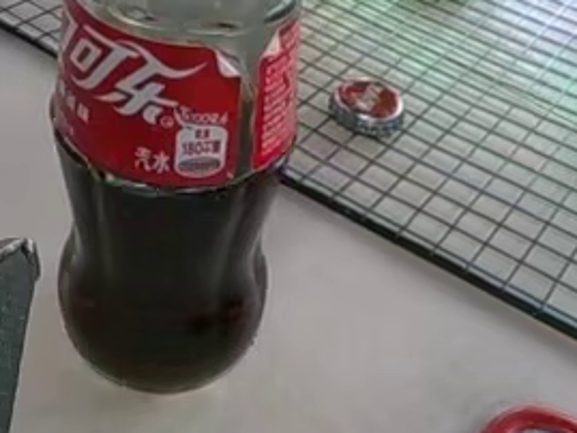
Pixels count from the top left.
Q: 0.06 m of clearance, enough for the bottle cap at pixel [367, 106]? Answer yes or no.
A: Yes
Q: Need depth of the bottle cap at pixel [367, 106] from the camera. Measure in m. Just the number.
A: 0.317
